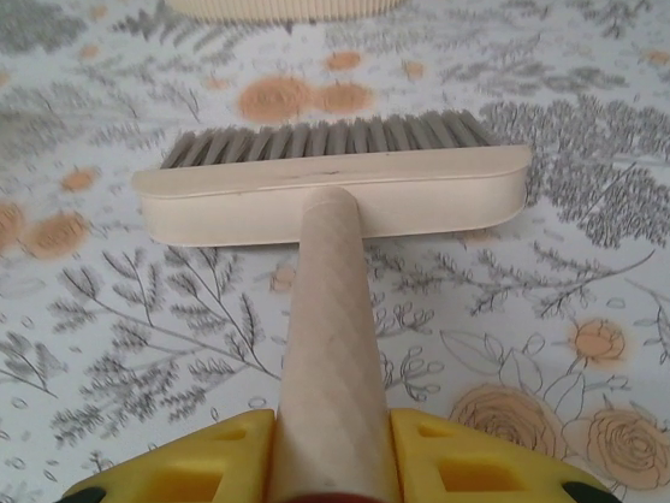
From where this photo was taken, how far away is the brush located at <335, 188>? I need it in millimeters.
about 167 millimeters
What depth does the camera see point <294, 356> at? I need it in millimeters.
about 99 millimeters
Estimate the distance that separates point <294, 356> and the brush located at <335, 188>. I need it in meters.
about 0.082 meters
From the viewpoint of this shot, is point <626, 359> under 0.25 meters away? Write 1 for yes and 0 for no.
1
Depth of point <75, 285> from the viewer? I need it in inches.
about 8.3 inches
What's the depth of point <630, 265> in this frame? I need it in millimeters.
about 202 millimeters
